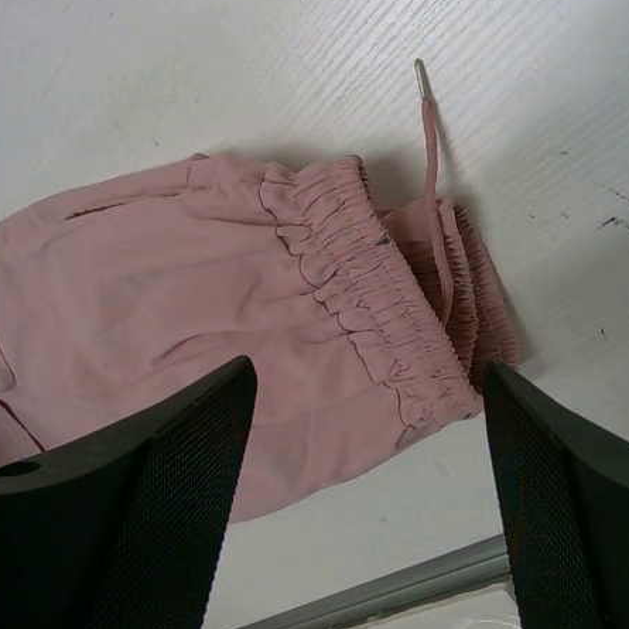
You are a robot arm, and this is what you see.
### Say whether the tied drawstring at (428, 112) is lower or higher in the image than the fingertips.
The tied drawstring at (428, 112) is higher in the image.

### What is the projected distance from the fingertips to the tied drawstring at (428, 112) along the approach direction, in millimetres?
Around 149 mm to go.

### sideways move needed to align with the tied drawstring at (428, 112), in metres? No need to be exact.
That's 0.02 m to the right.

